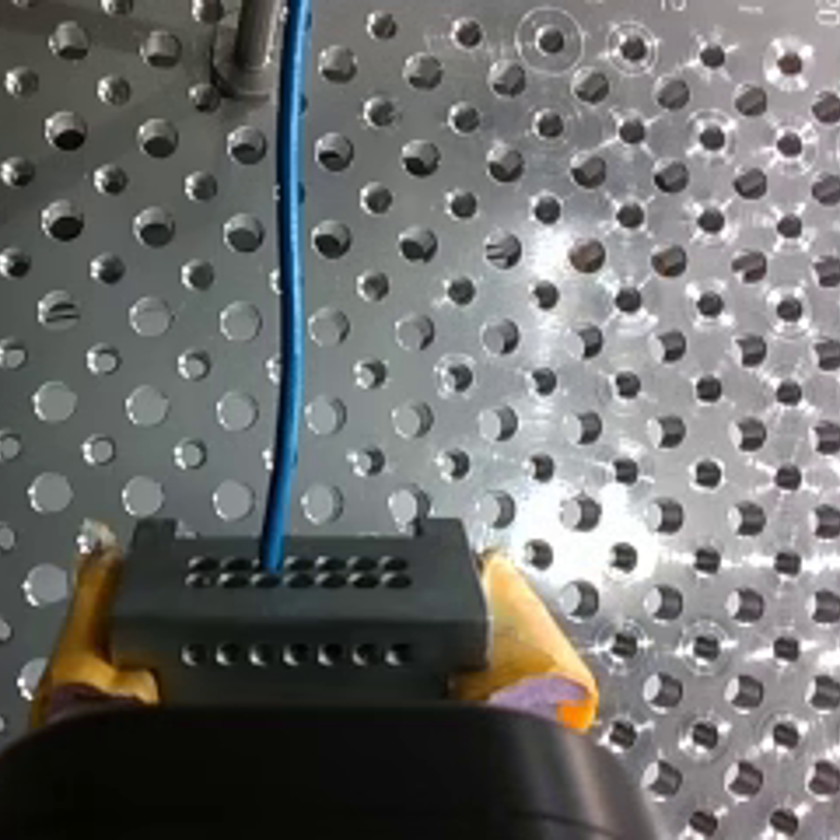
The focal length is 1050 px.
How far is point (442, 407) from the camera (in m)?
0.241
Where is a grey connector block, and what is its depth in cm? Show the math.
Position in the image: (355, 628)
Edge pixels: (113, 614), (484, 609)
Span in pixels = √((484 - 113)² + (614 - 609)²) = 371 px
Real span ≈ 4.1 cm
Depth = focal length × real span / span in pixels = 1050 × 4.1 / 371 = 11.6 cm
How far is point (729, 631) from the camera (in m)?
0.247
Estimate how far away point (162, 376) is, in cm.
23.3
